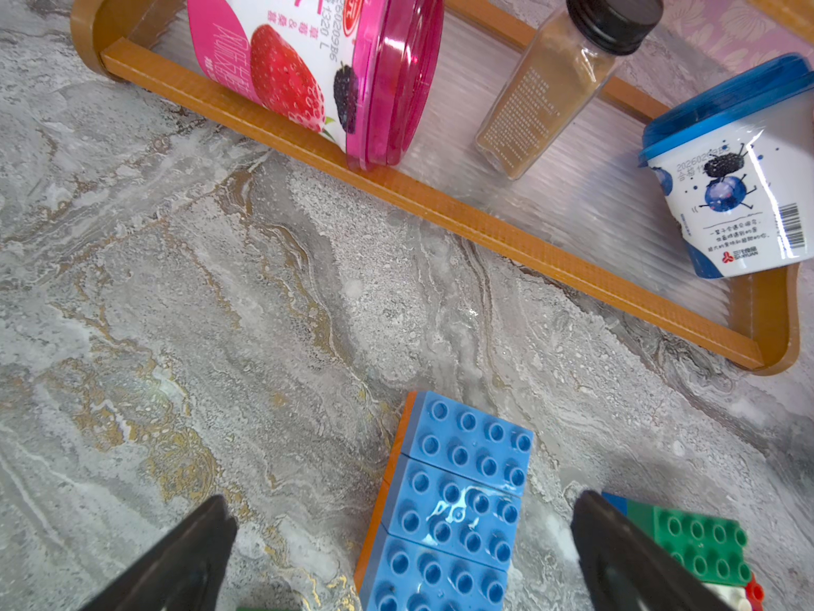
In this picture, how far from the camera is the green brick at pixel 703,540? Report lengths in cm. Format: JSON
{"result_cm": 19.9}
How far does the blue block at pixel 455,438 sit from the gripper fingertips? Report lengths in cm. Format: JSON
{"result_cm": 8.6}
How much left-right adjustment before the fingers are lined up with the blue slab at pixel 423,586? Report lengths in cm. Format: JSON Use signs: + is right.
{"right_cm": 0.9}
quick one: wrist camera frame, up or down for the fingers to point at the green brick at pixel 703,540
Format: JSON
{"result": "down"}
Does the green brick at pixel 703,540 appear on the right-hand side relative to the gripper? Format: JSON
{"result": true}
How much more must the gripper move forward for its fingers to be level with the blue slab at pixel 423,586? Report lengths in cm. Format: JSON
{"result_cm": 2.6}
